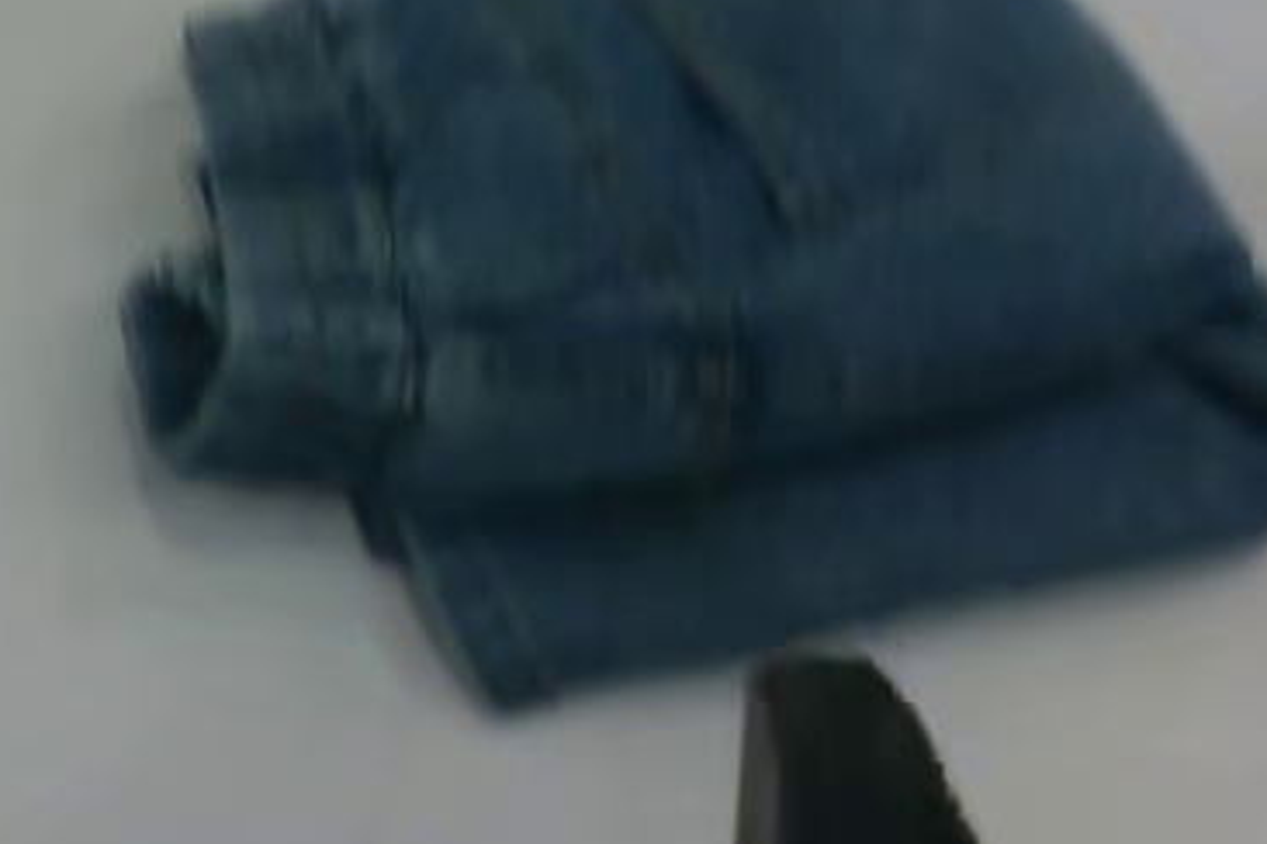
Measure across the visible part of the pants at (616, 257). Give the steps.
Actual size ≈ 27.0 cm
Opposite edges: (128, 366), (1176, 134)
Apparent size = √((1176 − 128)² + (366 − 134)²) = 1073 px
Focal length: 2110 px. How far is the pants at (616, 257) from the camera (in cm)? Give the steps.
Depth = focal length × actual size ÷ apparent size = 2110 × 27.0 ÷ 1073 = 53.1 cm
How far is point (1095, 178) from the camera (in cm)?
52.4
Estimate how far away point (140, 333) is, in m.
0.527
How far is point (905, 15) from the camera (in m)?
0.564
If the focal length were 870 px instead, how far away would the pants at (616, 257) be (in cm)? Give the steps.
Depth = focal length × actual size ÷ apparent size = 870 × 27.0 ÷ 1073 = 21.9 cm
